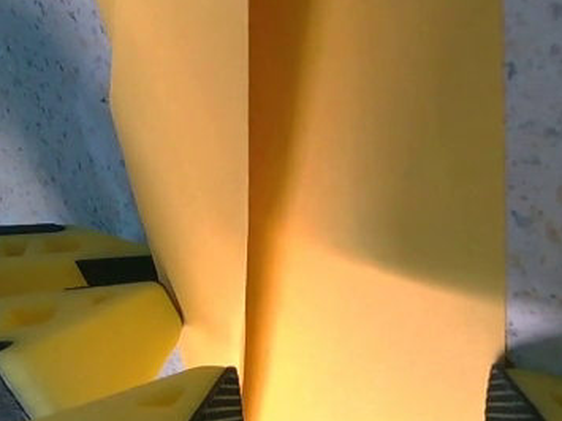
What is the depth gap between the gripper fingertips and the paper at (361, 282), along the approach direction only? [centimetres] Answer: 1.7 cm.
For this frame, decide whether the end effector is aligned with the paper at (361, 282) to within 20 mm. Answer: Yes.
